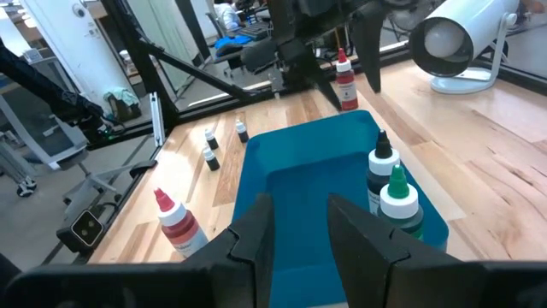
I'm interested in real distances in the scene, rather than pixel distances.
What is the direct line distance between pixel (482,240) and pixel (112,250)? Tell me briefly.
Approximately 0.470 meters.
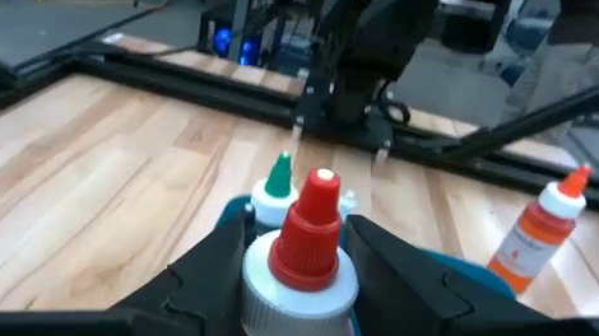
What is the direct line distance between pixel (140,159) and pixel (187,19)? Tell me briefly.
Approximately 3.491 meters.
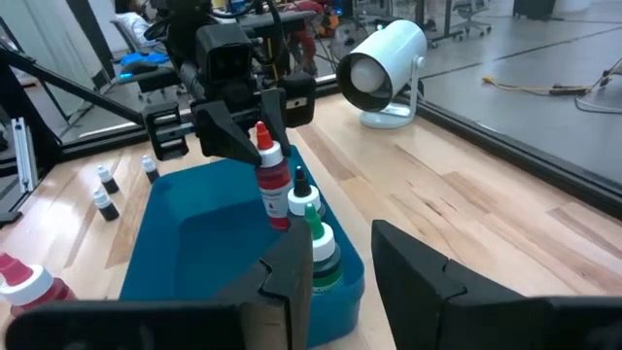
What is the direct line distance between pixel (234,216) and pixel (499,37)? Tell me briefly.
Approximately 4.601 meters.
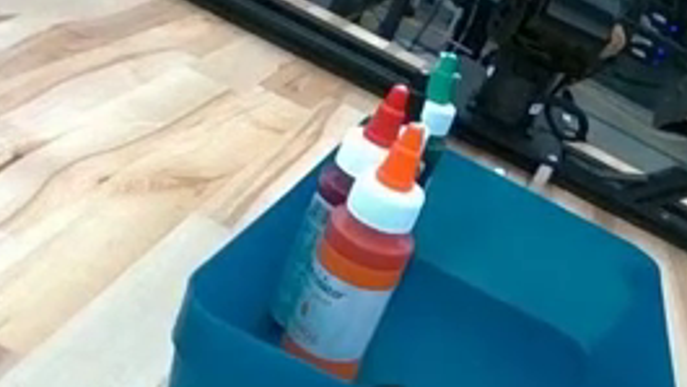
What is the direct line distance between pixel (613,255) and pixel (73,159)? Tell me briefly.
Approximately 0.296 meters.
